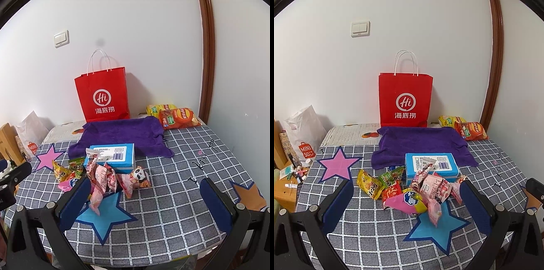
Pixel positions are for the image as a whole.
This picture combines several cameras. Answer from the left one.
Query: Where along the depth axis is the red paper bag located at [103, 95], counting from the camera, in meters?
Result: 0.551 m.
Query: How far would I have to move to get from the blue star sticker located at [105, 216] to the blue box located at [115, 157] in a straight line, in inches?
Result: 6.8 in.
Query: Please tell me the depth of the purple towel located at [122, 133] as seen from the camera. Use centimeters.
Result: 57.6 cm.
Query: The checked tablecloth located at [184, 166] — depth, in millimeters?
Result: 382 mm.
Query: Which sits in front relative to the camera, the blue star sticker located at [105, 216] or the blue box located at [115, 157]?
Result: The blue star sticker.
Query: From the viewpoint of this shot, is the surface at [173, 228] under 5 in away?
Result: Nope.
